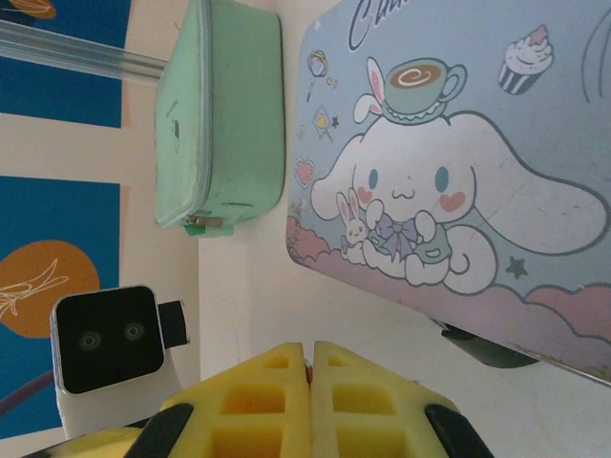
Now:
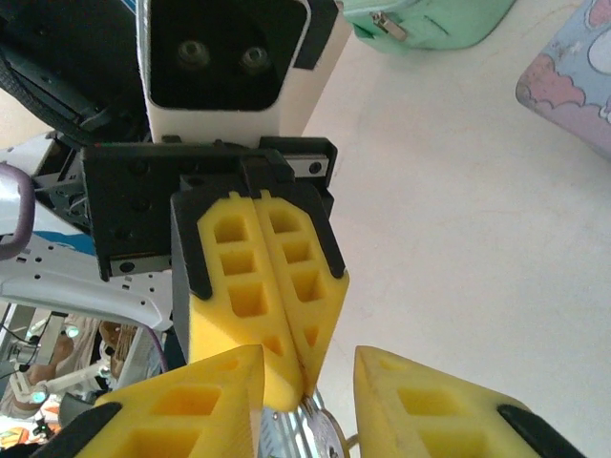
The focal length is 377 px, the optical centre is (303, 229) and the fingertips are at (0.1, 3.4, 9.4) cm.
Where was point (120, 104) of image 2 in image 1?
out of view
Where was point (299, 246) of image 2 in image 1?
out of view
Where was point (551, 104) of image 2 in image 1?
[312, 258]
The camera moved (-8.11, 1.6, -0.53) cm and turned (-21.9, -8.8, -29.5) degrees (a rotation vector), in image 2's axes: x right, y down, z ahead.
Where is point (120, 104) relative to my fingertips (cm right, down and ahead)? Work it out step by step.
Match in image 1: out of view, so can't triangulate
Depth ≈ 18.3 cm
Right of the camera = (x - centre x) * depth / focal length = (120 - 303) * 18.3 / 377 = -8.9 cm
Down from the camera = (y - centre y) * depth / focal length = (104 - 229) * 18.3 / 377 = -6.1 cm
From the fingertips = (right, down, depth) - fingertips = (-8.9, -6.1, 18.3) - (0.1, 3.4, 9.4) = (-9.0, -9.5, 8.9) cm
Would closing now pinch that exact spot? no
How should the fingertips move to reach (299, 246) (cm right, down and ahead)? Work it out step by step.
Match in image 1: out of view, so can't triangulate
Depth ≈ 11.9 cm
Right of the camera = (x - centre x) * depth / focal length = (299 - 303) * 11.9 / 377 = -0.1 cm
Down from the camera = (y - centre y) * depth / focal length = (246 - 229) * 11.9 / 377 = 0.5 cm
From the fingertips = (right, down, depth) - fingertips = (-0.1, 0.5, 11.9) - (0.1, 3.4, 9.4) = (-0.2, -2.9, 2.5) cm
Would closing now pinch that exact spot? no
